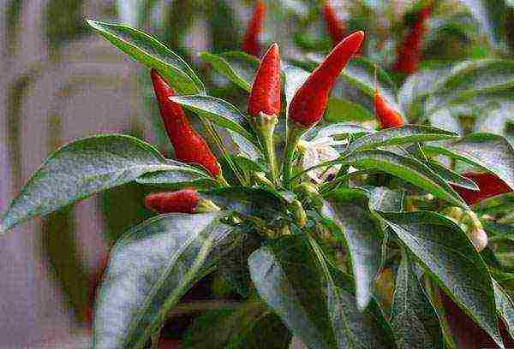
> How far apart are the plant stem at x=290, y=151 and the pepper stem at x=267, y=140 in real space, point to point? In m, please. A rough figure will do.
About 0.01 metres.
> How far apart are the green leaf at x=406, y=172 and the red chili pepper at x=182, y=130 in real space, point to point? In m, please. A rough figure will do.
About 0.07 metres.
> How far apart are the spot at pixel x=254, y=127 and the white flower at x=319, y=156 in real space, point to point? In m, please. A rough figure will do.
About 0.04 metres.
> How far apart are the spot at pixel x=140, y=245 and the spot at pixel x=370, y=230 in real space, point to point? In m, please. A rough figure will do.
About 0.06 metres.
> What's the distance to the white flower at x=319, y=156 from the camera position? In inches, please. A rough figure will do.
13 inches, roughly.
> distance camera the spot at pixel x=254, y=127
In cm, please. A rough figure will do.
30 centimetres from the camera.
